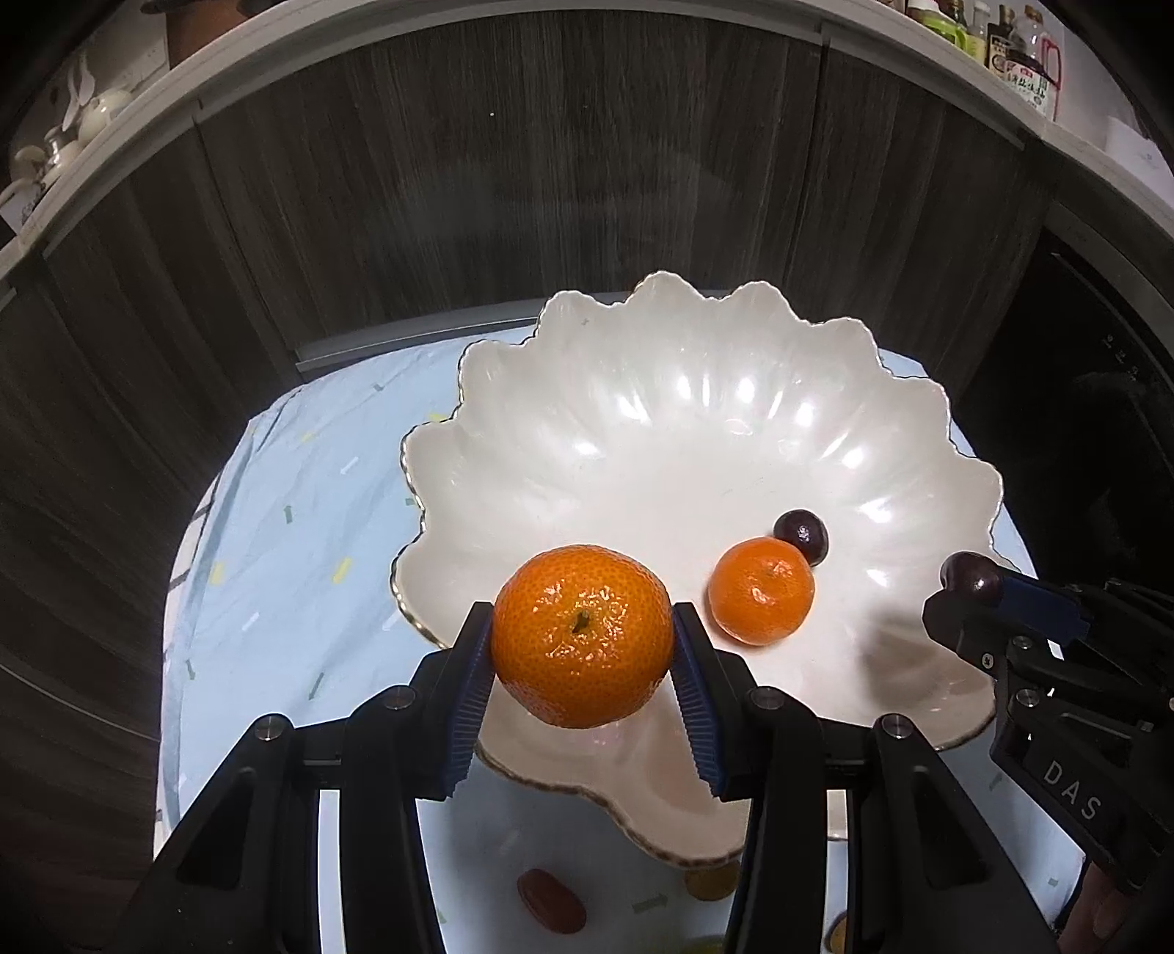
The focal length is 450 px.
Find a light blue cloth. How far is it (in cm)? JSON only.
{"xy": [291, 624], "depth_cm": 19.9}
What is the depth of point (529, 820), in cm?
15.2
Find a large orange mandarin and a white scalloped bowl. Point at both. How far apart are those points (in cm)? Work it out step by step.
Large orange mandarin: pixel (580, 647), depth ≈ 9.3 cm
White scalloped bowl: pixel (658, 425), depth ≈ 26.2 cm
Gap across the image ≈ 8.8 cm
Depth gap = 26.2 − 9.3 = 16.9 cm
Distance = √(gap across the image² + depth gap²) = √(8.8² + 16.9²) = 19.1 cm
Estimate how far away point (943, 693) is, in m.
0.128
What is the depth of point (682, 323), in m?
0.253
